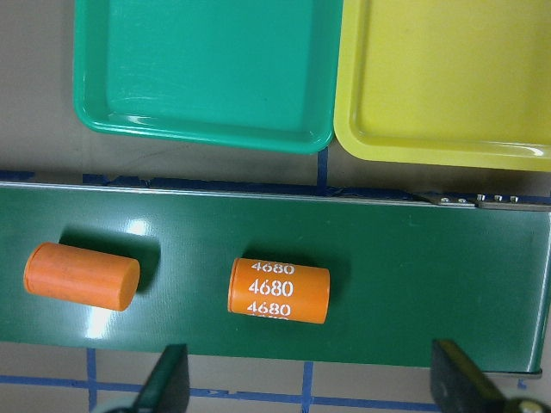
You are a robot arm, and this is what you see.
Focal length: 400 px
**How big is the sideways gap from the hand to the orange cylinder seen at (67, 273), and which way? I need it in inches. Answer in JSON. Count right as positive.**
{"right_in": -7.2}

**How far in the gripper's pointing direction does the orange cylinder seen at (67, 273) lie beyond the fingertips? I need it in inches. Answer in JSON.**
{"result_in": 6.4}

